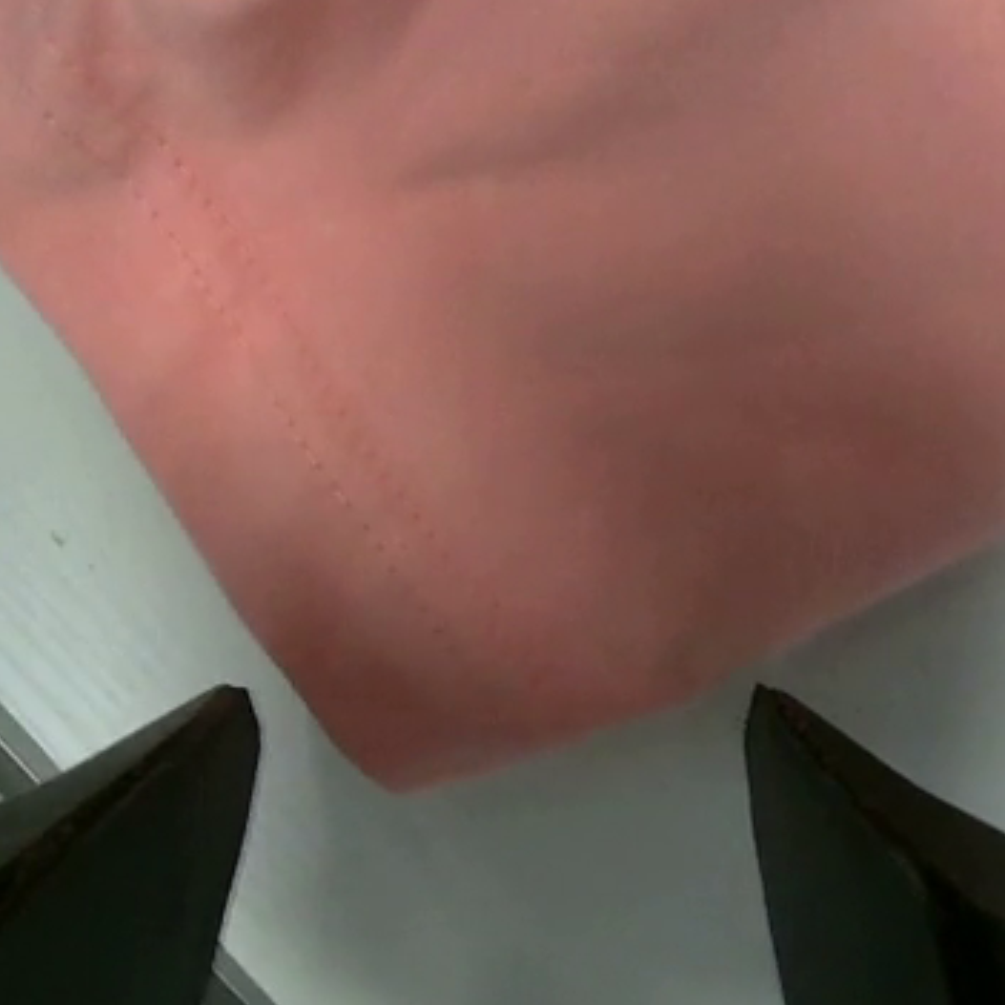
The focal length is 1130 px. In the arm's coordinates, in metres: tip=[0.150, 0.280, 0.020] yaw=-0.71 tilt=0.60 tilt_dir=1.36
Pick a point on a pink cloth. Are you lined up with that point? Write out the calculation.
Pink cloth: at (576, 282)
Going straight down, the gripper lands at: (500, 717)
Error right in the picture ≈ 0.008 m
Error up in the picture ≈ 0.056 m
Picture right, in the arm's axes = (cos(yaw), sin(yaw)) = (cos(-0.71), sin(-0.71)) = (0.758, -0.652)
Picture up, in the arm's axes = (-sin(yaw), cos(yaw)) = (0.652, 0.758)
Move = error right × picture right + error up × picture up = 0.008 × (0.758, -0.652) + 0.056 × (0.652, 0.758) = (0.043, 0.037) m
Target = tip + move = (0.150, 0.280) + (0.043, 0.037) = (0.193, 0.317) m
Distance to move = √(0.043² + 0.037²) = 0.057 m
Lined up (within 0.02 m)? 0.057 ≥ 0.02, so no
